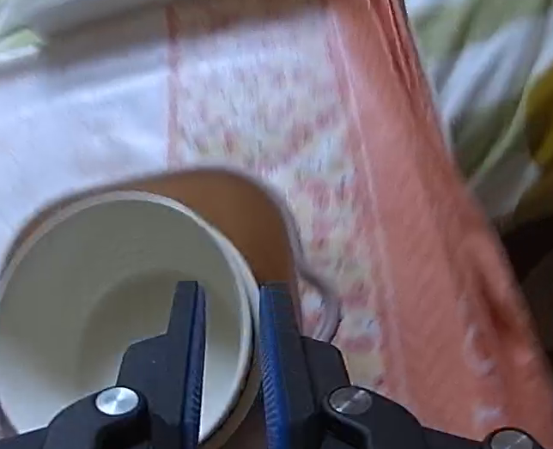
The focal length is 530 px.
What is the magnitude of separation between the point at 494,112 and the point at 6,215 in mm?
434

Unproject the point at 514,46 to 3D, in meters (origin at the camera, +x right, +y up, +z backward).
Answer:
(0.245, 0.171, -0.473)

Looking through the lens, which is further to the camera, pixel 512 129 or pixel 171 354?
pixel 512 129

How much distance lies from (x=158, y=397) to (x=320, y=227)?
195 millimetres

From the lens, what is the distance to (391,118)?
28.1 cm

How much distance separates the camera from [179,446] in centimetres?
7.4

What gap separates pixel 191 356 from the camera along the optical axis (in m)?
0.10

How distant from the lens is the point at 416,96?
24.3 centimetres

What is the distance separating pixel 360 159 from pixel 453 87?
25.9 centimetres

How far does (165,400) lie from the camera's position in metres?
0.08

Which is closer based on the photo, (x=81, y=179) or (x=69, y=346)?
(x=69, y=346)

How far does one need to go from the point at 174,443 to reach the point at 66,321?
3.50 inches

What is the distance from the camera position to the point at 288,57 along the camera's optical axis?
0.32m

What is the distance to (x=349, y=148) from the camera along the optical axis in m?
0.28

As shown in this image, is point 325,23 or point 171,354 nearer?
point 171,354

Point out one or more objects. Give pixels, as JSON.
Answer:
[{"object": "brown plate", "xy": [227, 195]}]

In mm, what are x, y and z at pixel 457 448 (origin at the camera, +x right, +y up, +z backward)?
(31, -38, -79)

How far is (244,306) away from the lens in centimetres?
13.3
